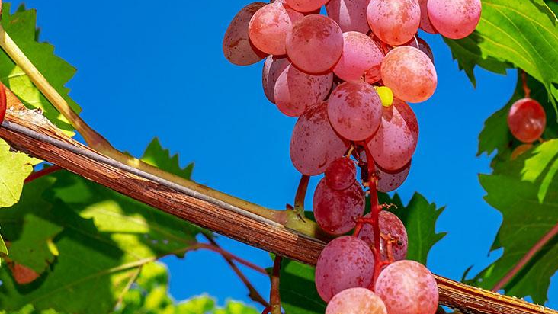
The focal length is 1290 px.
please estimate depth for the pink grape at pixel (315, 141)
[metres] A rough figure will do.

0.41 metres.

